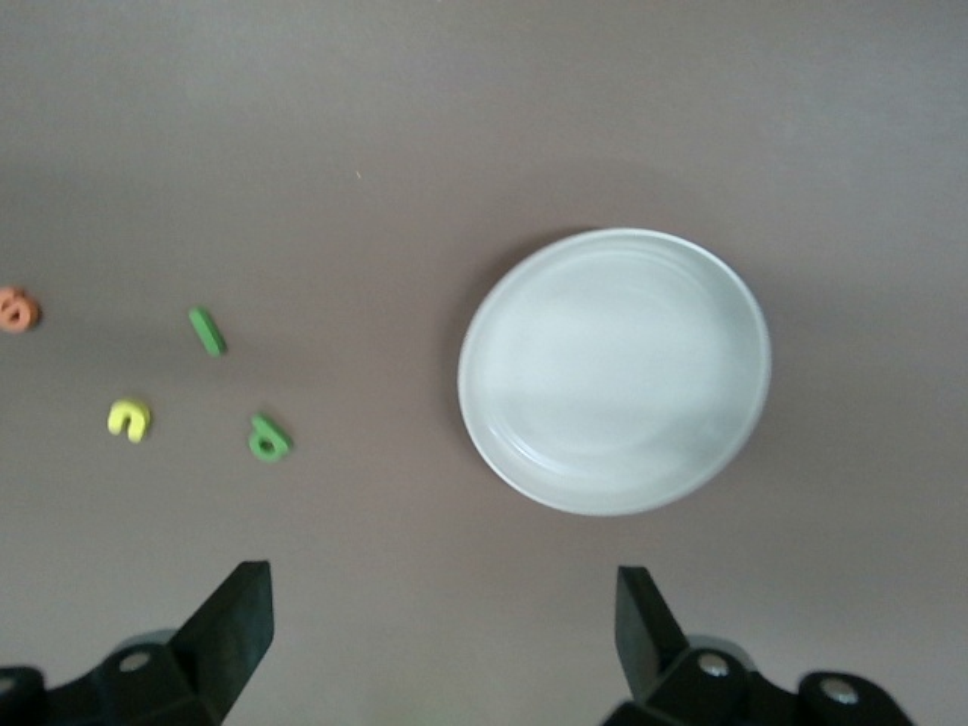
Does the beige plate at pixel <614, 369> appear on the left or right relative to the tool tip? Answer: right
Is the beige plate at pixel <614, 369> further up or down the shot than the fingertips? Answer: up
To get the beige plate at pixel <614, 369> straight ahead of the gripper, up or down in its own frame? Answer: up
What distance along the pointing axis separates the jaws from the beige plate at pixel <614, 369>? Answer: around 23.7 cm
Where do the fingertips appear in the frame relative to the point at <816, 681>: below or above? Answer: above
